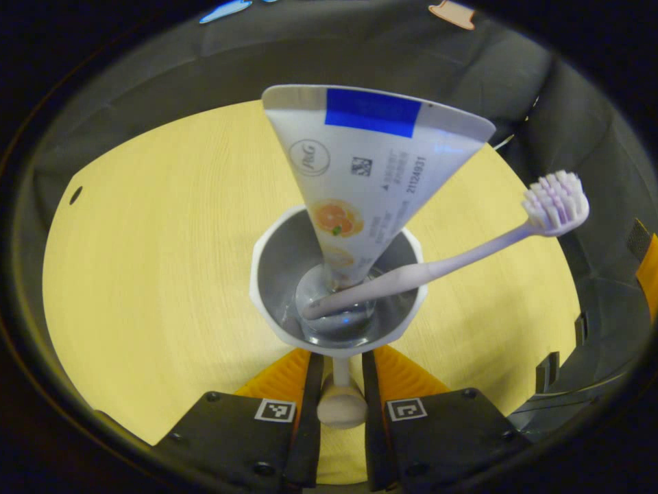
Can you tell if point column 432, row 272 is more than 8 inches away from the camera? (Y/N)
N
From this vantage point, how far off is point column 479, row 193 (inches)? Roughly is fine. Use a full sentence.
Point column 479, row 193 lies at roughly 12 inches from the camera.
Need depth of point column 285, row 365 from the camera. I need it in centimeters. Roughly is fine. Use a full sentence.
Looking through the camera, point column 285, row 365 is about 11 centimeters away.
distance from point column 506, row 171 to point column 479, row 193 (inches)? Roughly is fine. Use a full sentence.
Point column 506, row 171 and point column 479, row 193 sit about 8 inches from each other.
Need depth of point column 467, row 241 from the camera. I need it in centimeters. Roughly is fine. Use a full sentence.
The z-distance from the camera to point column 467, row 241 is 26 centimeters.
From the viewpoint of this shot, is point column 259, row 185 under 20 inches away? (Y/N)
Y
